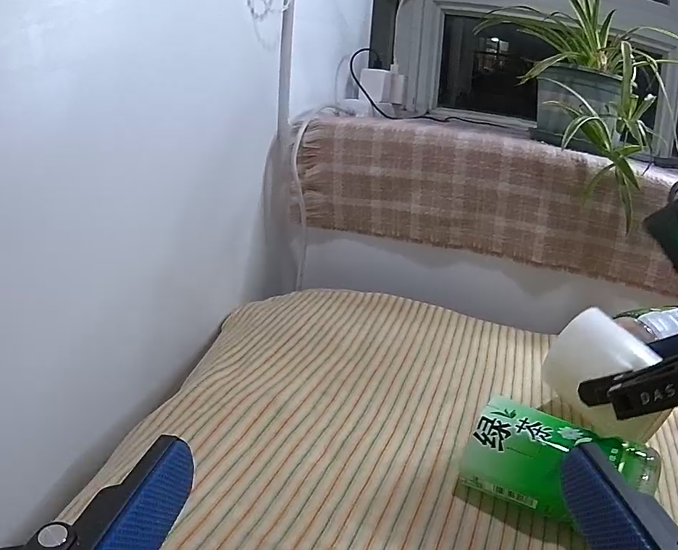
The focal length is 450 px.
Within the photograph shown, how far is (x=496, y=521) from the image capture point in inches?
8.92

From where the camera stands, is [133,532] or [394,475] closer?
[133,532]

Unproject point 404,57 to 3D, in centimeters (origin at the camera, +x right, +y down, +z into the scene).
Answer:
(16.5, -58.7, 108.7)

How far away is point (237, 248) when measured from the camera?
1.635 ft

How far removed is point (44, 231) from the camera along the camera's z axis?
0.258 m

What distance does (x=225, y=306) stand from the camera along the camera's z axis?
493 mm

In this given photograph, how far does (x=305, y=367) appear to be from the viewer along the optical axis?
0.373m

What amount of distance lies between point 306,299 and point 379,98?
0.356m

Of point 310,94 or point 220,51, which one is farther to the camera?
point 310,94

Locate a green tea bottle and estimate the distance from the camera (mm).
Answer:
(545, 460), 212 mm

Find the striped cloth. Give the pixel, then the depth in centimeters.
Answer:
(314, 438), 29.4 centimeters

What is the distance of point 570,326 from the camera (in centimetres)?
31.6

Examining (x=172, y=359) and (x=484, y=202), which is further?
(x=484, y=202)

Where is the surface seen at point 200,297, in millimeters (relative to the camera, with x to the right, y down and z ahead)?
(-145, 21, 449)

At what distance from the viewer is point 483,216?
1.575 feet

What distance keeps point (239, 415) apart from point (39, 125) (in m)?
0.251

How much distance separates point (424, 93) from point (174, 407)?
1073 mm

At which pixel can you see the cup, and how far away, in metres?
[596,359], 0.283 metres

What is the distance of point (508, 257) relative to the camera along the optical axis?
0.486 metres

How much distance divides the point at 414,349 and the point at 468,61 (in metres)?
1.015
